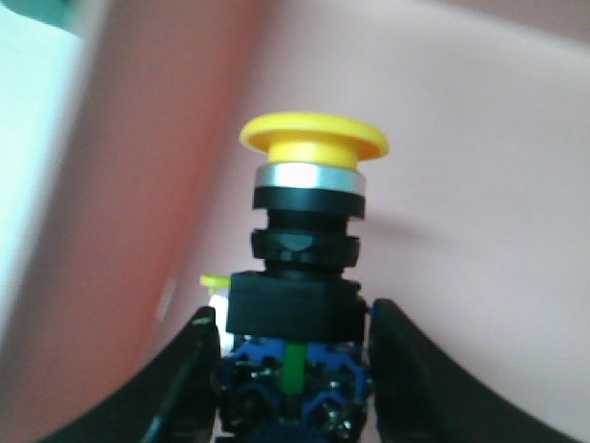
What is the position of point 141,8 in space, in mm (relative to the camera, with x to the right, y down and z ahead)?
(-43, -60, 134)

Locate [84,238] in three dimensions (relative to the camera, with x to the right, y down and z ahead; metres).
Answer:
(-0.061, 0.005, 0.138)

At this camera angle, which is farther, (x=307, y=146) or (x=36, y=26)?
(x=36, y=26)

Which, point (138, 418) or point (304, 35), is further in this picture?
point (304, 35)

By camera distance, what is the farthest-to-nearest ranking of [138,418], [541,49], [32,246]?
[541,49], [32,246], [138,418]

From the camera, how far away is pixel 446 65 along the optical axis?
229 mm

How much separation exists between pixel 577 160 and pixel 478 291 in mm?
78

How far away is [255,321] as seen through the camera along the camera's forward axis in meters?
0.098

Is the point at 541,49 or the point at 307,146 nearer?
the point at 307,146

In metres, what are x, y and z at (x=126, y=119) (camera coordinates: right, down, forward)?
(-0.050, -0.030, 0.141)

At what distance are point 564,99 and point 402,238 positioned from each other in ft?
0.338

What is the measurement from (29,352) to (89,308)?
2.5 centimetres

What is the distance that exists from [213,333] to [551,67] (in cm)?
21.3

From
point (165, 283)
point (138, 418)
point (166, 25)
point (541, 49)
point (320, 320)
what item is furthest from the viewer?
point (541, 49)

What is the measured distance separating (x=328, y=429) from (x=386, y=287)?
0.122 m

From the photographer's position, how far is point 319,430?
0.315 ft

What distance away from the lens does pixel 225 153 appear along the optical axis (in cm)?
22.1

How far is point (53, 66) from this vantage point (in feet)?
0.768

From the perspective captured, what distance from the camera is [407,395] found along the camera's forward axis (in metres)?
0.086

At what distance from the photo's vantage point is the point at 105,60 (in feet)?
0.410

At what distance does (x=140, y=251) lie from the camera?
6.88 inches

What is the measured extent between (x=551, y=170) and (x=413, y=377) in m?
0.177

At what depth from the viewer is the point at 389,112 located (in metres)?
0.226
